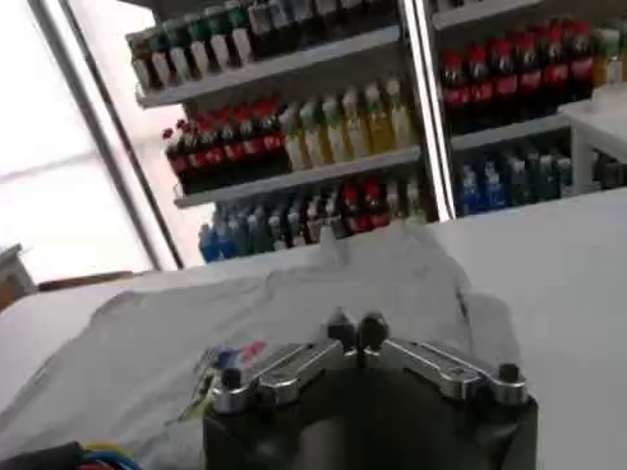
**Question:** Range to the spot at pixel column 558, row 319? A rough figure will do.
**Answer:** It's about 39 cm away.

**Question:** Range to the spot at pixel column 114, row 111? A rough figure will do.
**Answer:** It's about 139 cm away.

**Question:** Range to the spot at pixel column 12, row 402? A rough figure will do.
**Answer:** It's about 54 cm away.

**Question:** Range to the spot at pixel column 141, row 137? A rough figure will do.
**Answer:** It's about 219 cm away.

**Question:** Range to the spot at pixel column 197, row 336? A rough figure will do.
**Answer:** It's about 55 cm away.

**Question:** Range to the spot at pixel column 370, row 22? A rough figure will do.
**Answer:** It's about 129 cm away.

